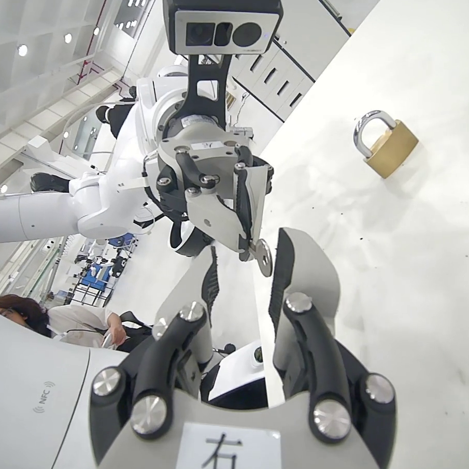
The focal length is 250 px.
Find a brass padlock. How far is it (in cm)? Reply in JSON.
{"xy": [392, 148], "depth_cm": 22.3}
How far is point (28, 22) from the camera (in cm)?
327.4
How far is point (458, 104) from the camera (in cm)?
20.1
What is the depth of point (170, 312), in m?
0.092
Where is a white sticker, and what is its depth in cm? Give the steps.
Location: (217, 456)
Edges: (178, 452), (280, 463)
Size in pixels = sqrt((280 - 178)**2 + (463 - 452)**2) = 103 px
Physical size ~ 2.1 cm
Depth = focal length * physical size / size in pixels = 250 * 2.1 / 103 = 5.1 cm
